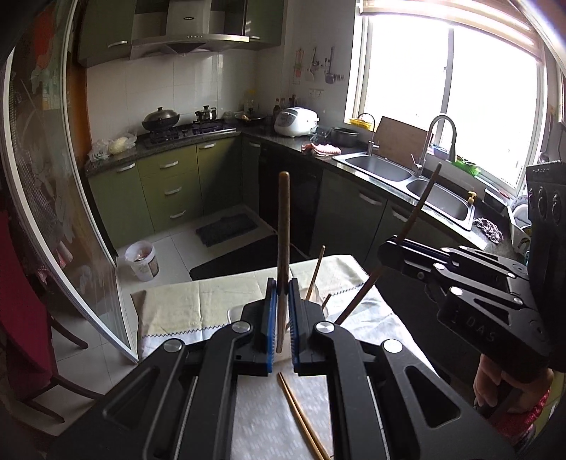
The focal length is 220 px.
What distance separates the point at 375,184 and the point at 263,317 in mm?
971

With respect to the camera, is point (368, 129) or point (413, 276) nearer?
point (413, 276)

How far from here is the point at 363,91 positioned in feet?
4.472

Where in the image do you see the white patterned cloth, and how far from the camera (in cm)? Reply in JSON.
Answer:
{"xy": [262, 407], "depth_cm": 30.1}

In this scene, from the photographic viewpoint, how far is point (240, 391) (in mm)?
324

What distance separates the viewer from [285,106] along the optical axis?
1.808 m

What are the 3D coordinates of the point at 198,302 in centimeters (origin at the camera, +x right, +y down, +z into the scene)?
(-20.0, 16.9, 48.2)

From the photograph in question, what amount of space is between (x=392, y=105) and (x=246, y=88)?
150.4 cm

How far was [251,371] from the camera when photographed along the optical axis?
0.222ft

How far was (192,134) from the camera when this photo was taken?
1504 millimetres

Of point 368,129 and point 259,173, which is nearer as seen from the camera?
point 368,129

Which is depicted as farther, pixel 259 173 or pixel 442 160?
pixel 259 173

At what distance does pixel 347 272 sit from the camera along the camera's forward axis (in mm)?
589

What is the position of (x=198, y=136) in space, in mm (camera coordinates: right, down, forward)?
(-633, -727, 1466)

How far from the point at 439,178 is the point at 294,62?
5.232 ft

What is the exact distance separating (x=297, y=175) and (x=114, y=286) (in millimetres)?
1449

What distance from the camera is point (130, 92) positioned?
4.109 ft

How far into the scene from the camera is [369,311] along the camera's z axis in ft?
1.583

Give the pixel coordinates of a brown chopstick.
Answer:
(284, 226)
